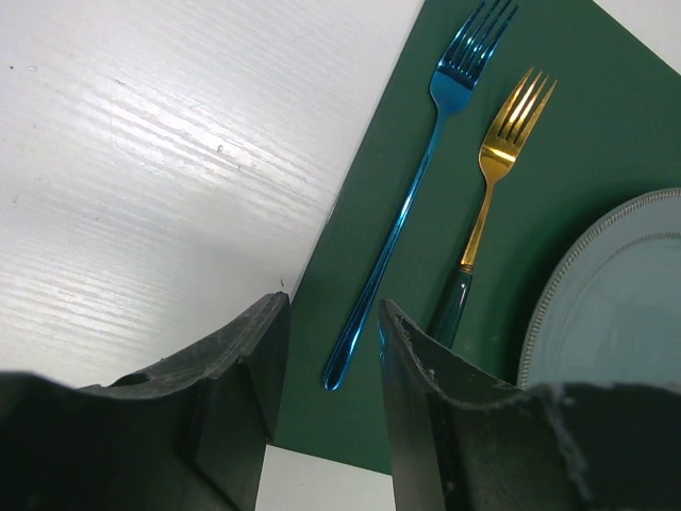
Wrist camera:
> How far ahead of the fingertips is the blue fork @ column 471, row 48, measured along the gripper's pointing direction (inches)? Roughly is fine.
Approximately 5 in.
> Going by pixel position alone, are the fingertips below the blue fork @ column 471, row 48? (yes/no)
Yes.
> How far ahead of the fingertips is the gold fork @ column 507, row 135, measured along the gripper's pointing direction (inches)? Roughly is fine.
Approximately 5 in.
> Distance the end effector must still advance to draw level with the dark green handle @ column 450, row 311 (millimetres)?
Estimated 41 mm.
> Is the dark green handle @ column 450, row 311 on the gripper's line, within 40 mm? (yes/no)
No.
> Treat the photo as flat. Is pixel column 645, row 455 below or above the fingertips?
In the photo, pixel column 645, row 455 is below the fingertips.
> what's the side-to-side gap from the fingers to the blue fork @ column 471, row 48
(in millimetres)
Looks like 68 mm right.
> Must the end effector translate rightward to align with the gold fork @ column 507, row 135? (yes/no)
Yes.
